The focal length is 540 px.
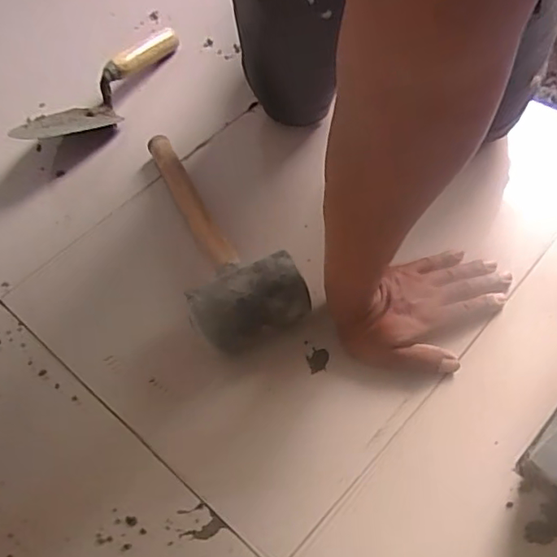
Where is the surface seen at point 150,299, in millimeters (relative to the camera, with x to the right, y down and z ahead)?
(-130, 23, 564)

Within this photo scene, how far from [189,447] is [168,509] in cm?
5.4

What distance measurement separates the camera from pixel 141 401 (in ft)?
1.64

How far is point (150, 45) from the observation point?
76.9 cm

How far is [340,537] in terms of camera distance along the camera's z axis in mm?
408

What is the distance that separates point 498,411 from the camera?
0.45 m

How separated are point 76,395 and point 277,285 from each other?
0.22m

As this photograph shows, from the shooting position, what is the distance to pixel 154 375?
0.52 metres

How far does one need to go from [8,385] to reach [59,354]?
0.05m

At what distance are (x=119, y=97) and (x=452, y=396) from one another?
0.59 metres

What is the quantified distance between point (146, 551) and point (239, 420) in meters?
0.13

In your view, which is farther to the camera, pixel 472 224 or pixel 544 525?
pixel 472 224

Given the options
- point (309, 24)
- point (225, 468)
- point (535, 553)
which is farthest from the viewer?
point (309, 24)

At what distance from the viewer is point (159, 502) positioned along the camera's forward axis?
439 mm

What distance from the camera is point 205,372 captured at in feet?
1.68

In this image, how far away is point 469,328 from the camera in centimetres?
48.5

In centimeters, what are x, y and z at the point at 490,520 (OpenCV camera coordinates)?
(16.6, 18.9, 39.9)

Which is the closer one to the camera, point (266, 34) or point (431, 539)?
point (431, 539)

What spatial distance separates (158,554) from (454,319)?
32.0cm

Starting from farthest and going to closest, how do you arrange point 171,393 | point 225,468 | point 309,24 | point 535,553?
point 309,24 > point 171,393 > point 225,468 > point 535,553

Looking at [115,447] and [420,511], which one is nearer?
[420,511]

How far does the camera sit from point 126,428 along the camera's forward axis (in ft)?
1.58

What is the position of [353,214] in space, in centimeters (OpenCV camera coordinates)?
(5.2, -4.4, 37.5)
